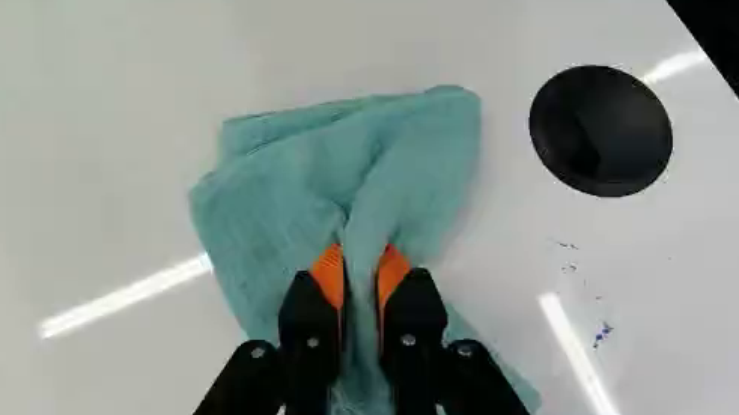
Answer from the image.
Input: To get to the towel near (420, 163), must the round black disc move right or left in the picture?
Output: left
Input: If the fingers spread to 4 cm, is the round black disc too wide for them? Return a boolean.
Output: True
